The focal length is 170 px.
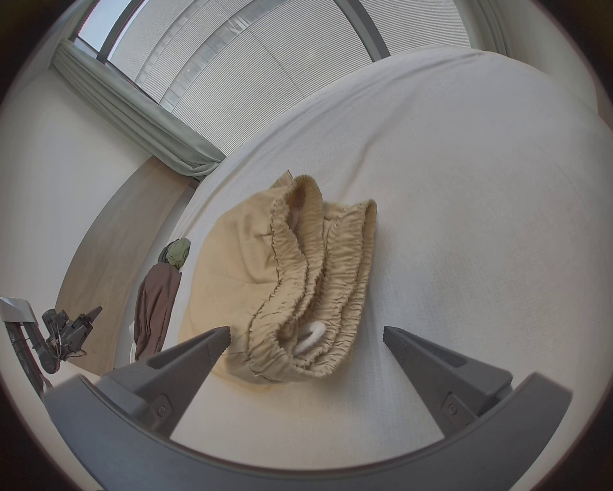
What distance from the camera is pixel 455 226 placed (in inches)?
3.68

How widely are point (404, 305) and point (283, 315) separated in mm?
77

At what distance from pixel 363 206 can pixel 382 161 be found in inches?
3.66

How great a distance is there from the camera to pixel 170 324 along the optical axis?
316 millimetres

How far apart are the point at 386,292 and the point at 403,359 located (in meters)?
0.046

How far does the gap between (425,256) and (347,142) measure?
0.212m

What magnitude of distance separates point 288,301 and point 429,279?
9.3cm

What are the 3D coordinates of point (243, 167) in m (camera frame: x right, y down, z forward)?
(-0.219, -0.276, 0.527)

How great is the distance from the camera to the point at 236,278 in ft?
0.501

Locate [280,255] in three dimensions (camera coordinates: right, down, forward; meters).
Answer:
(-0.021, 0.008, 0.135)

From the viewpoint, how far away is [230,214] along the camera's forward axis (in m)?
0.233

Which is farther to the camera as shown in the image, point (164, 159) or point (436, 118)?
point (164, 159)

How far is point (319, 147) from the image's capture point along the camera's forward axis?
0.272 meters

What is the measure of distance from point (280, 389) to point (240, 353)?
70 millimetres

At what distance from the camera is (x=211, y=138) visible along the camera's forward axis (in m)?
1.033

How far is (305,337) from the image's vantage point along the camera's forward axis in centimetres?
9.4

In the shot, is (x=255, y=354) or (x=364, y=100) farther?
(x=364, y=100)

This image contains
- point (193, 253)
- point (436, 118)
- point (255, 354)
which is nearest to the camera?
point (255, 354)

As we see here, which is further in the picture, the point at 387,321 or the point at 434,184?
the point at 434,184

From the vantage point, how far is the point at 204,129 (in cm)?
96.6

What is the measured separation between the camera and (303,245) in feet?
0.446

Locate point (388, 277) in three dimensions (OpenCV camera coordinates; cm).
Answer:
(5.9, 2.2, 10.9)

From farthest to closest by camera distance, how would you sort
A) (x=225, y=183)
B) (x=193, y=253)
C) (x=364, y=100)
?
(x=225, y=183), (x=193, y=253), (x=364, y=100)
